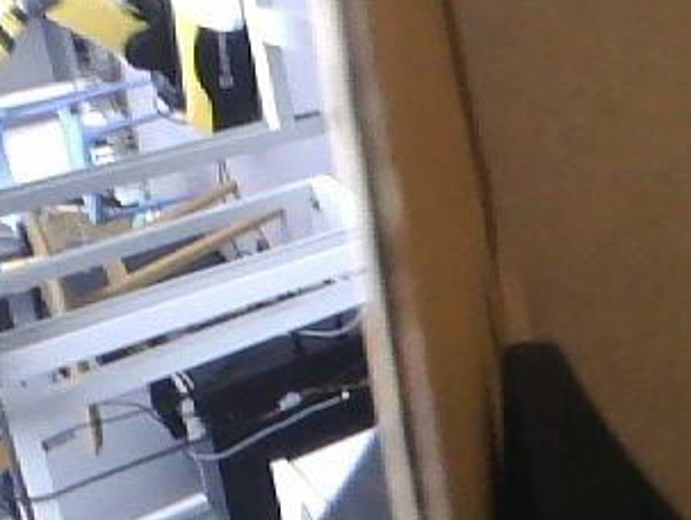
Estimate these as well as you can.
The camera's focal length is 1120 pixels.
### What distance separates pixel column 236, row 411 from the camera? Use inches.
About 81.5 in

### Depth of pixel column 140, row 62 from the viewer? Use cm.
About 259.1 cm

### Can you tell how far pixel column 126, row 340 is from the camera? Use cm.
About 161.2 cm

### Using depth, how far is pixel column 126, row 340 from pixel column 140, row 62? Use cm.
About 113.8 cm

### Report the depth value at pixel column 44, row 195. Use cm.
About 202.6 cm

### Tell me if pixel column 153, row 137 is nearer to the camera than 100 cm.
No

